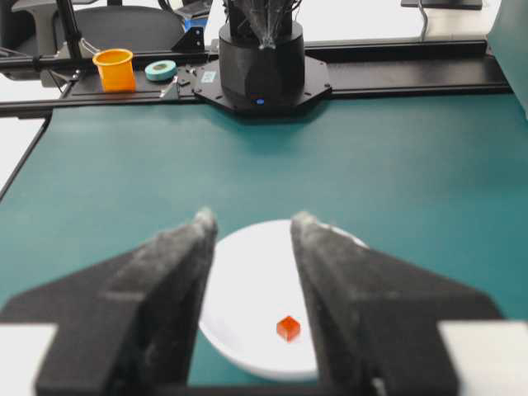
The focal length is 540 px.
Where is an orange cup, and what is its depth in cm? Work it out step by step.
Position in the image: (115, 69)
Endpoints: (98, 73), (132, 69)
Apparent span = sqrt((132 - 98)^2 + (73 - 69)^2) = 34 px
Actual span: about 5.0 cm
Depth = focal length * actual span / apparent span = 540 * 5.0 / 34 = 79.4 cm
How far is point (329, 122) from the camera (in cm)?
73.9
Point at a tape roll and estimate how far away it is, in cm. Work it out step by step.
Position in the image: (162, 69)
Endpoints: (145, 70), (176, 70)
Apparent span = 176 - 145 = 31 px
Actual span: about 4.9 cm
Depth = focal length * actual span / apparent span = 540 * 4.9 / 31 = 85.4 cm
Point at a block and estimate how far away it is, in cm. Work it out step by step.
Position in the image: (288, 327)
Endpoints: (280, 320), (296, 336)
Apparent span = sqrt((296 - 280)^2 + (336 - 320)^2) = 23 px
Actual span: about 1.9 cm
Depth = focal length * actual span / apparent span = 540 * 1.9 / 23 = 44.6 cm
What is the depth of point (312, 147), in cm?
68.8
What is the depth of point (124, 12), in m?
1.665
